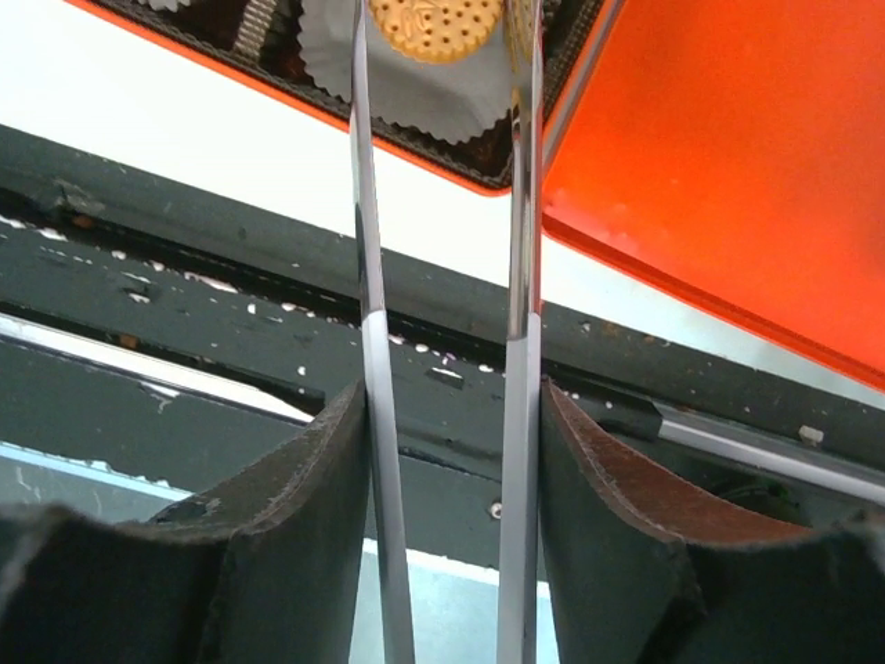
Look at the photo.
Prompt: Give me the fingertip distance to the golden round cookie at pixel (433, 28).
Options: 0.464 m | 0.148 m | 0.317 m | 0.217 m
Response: 0.148 m

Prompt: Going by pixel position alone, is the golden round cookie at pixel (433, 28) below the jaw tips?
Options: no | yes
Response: no

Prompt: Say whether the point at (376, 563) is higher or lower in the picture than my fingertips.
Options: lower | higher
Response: lower

